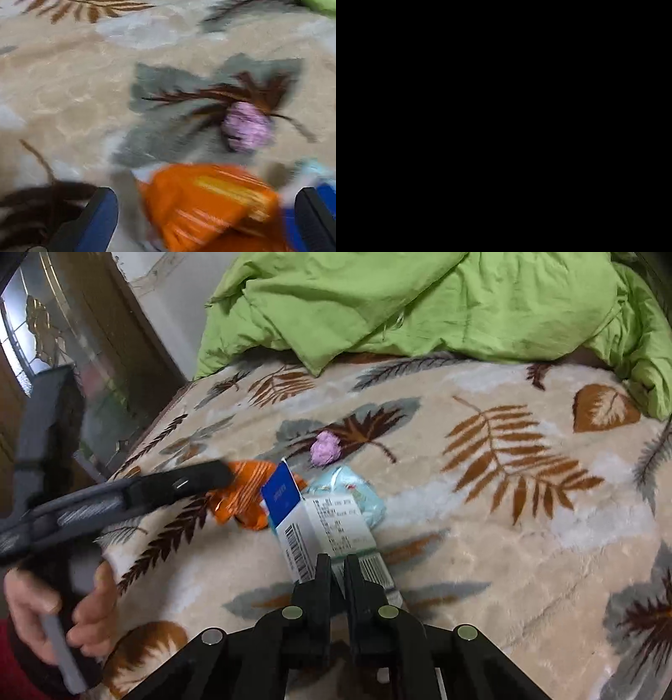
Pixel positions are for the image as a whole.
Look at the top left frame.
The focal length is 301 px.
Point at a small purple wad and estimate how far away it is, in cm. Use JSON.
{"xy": [247, 127], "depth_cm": 19.9}
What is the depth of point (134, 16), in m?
0.258
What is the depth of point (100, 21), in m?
0.240
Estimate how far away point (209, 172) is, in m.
0.130
